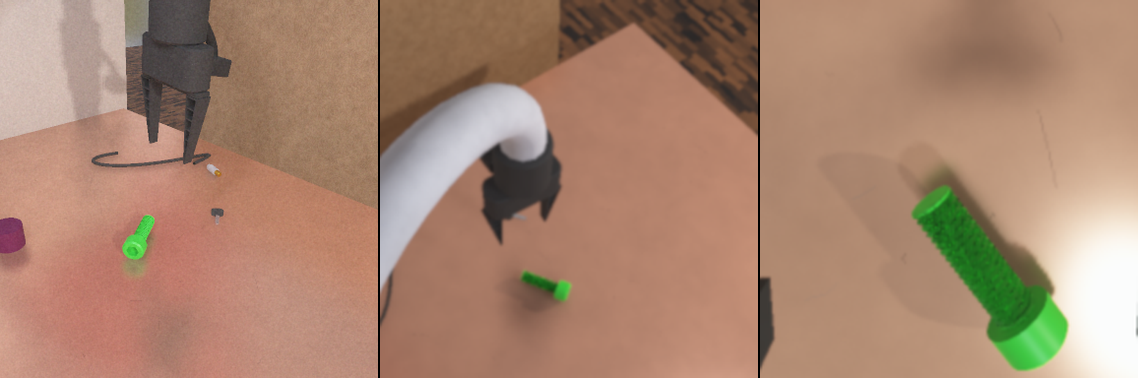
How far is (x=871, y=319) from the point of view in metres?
0.272

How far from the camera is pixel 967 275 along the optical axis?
23.6cm

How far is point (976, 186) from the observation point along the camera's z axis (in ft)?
0.807

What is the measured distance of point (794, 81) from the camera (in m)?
0.235

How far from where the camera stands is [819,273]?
0.870ft

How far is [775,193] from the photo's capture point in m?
0.253
